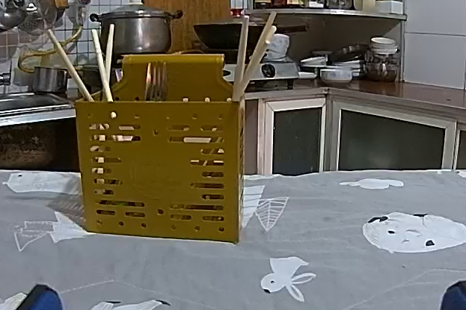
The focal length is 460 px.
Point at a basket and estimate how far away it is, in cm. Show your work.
Location: (162, 167)
Edge pixels: (78, 148), (241, 148)
Size in pixels = 241 - 78 = 163 px
Physical size ≈ 15.0 cm
Depth = focal length × physical size / size in pixels = 460 × 15.0 / 163 = 42.3 cm
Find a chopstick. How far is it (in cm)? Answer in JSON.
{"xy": [104, 66], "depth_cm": 45.5}
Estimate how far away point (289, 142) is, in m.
1.656
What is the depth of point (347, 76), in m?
1.841
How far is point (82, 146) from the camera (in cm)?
40.6
